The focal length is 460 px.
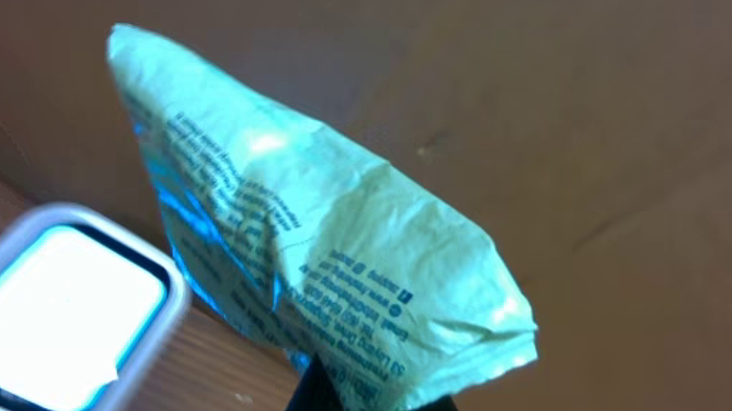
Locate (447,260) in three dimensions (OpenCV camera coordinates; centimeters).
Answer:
(1.3, 0.9, 7.5)

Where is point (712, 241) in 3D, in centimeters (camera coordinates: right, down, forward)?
(17.2, 1.8, 22.1)

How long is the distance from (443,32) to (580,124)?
7.6 centimetres

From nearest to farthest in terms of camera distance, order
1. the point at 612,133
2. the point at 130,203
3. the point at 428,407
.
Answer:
the point at 428,407, the point at 612,133, the point at 130,203

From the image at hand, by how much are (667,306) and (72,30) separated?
364 mm

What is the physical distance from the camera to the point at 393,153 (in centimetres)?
24.3

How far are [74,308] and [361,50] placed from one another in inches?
7.34

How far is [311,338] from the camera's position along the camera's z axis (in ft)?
0.244

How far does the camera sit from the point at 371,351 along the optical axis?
2.73 inches

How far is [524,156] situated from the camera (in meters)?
0.224

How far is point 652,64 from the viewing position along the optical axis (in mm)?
185

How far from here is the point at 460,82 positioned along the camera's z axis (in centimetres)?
21.2

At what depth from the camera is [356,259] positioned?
7.6cm

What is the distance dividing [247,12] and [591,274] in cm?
22.7

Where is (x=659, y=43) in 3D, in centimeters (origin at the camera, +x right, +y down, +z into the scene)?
(12.0, -6.6, 18.0)

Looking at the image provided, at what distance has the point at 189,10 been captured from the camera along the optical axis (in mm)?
232

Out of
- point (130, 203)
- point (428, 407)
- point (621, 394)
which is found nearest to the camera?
point (428, 407)

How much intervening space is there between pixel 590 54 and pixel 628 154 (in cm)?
5.2

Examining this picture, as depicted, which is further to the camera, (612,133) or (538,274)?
(538,274)

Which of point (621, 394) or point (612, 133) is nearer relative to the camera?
point (612, 133)

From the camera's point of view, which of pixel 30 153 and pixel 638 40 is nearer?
pixel 638 40

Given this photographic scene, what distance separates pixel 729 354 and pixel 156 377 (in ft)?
1.141

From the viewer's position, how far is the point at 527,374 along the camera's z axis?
308 mm
